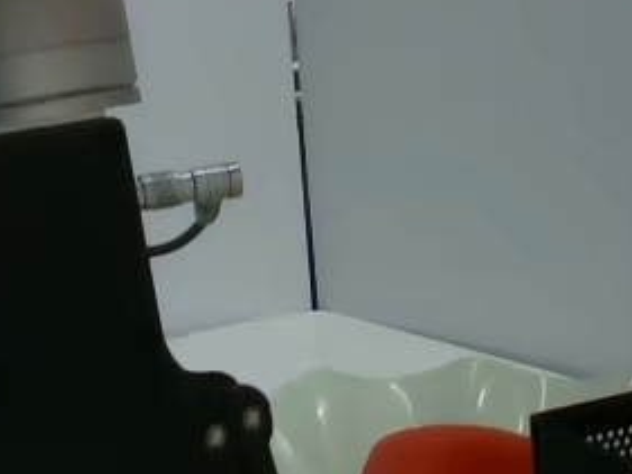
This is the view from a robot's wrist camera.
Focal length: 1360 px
Where along the depth axis is point 590,320, counting from the camera?
(A) 76.1 centimetres (B) 166.4 centimetres
Answer:
A
Where along the depth axis is point 102,463, counting from the camera?
(A) 21.9 centimetres (B) 30.7 centimetres
Answer:
B
Where along the depth axis is point 282,320, counting from the camera?
(A) 98.0 centimetres (B) 45.3 centimetres (C) 21.0 centimetres
Answer:
A
Where along the depth axis is point 286,239, counting from the camera?
(A) 64.0 centimetres (B) 157.1 centimetres (C) 100.3 centimetres
Answer:
C
